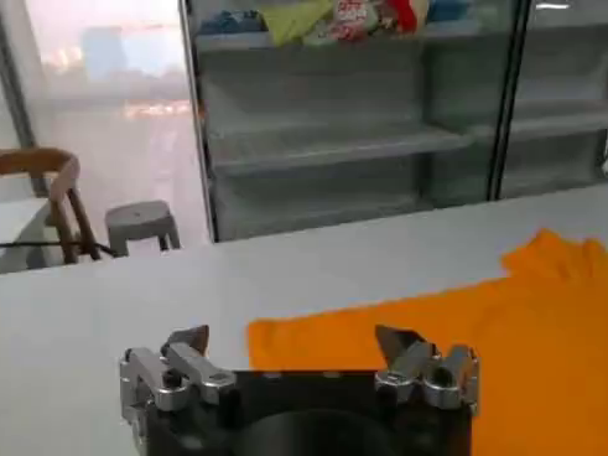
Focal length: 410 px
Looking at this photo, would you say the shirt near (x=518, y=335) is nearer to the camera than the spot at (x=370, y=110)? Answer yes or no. yes
